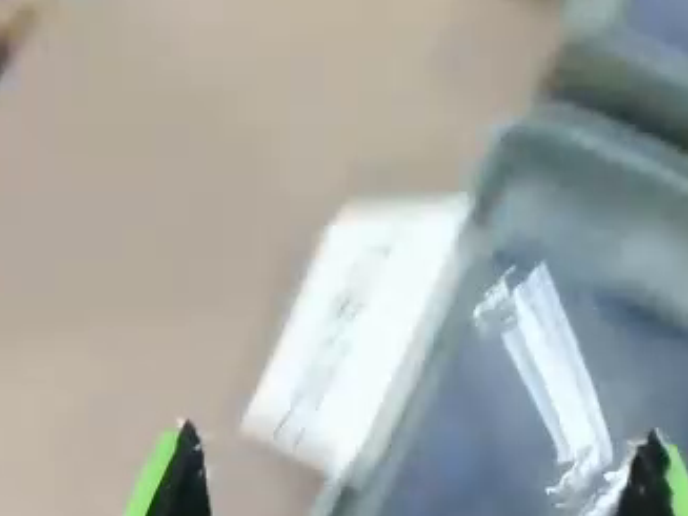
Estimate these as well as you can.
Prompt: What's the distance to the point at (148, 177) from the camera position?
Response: The depth is 19 inches.

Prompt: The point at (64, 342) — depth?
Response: Roughly 17 inches.

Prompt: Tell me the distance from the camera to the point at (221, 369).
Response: 17 inches or so.

